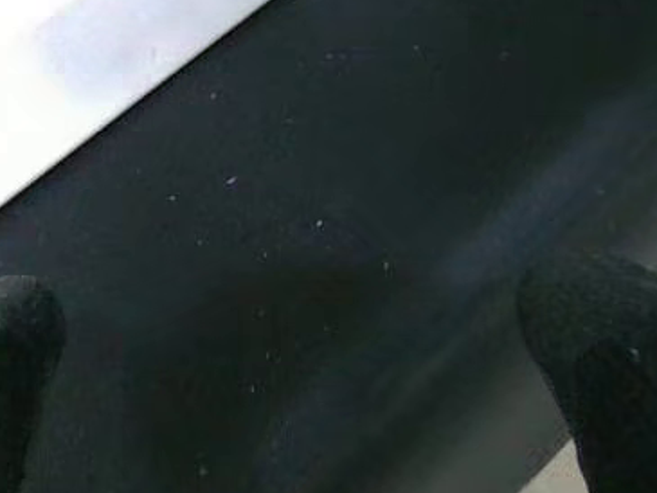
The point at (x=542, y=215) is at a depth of 6.0 inches.
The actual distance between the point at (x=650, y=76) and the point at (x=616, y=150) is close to 0.8 inches.
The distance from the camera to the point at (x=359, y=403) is 5.4 inches.
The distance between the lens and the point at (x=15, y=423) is 3.0 inches.
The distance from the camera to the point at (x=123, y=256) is 5.9 inches.
